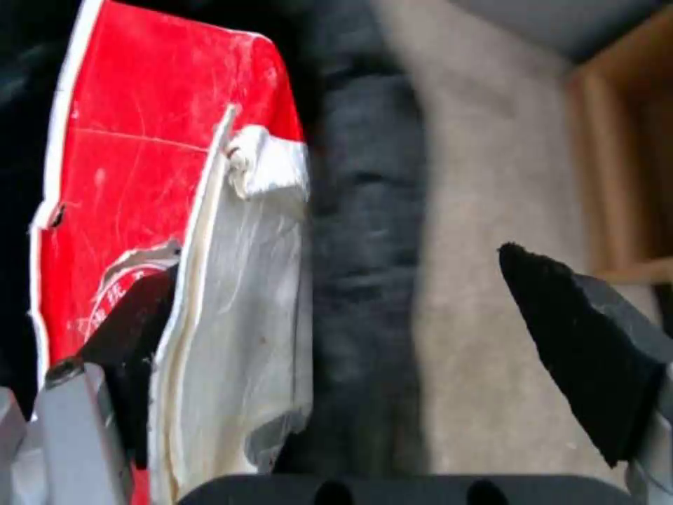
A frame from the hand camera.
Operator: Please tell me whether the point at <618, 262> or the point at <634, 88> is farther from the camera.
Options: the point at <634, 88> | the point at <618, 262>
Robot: the point at <634, 88>
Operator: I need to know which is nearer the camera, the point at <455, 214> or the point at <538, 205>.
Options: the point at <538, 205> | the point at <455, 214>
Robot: the point at <455, 214>
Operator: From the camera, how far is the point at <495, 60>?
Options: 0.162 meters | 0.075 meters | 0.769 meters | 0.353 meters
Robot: 0.769 meters
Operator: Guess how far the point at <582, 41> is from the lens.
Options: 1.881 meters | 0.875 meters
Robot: 0.875 meters
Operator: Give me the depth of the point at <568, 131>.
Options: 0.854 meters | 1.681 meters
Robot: 0.854 meters
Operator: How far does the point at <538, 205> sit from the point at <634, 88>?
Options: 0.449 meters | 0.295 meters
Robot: 0.449 meters
